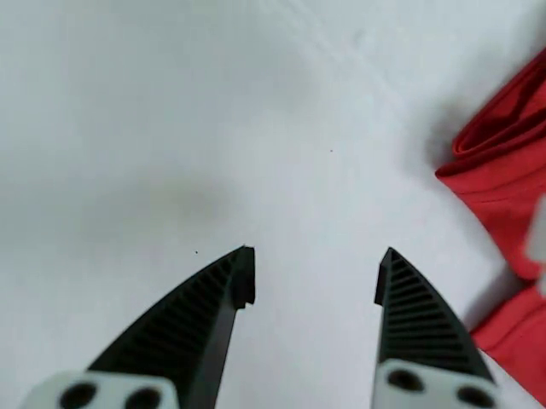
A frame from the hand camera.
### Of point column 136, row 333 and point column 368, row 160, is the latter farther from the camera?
yes

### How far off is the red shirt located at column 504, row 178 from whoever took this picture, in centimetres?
17.6

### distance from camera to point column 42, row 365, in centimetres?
20.8

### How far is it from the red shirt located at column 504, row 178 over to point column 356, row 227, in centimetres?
7.0

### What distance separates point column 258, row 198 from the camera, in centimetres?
18.8

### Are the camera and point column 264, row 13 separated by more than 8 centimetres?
yes

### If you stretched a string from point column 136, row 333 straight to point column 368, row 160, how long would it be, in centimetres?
13.1

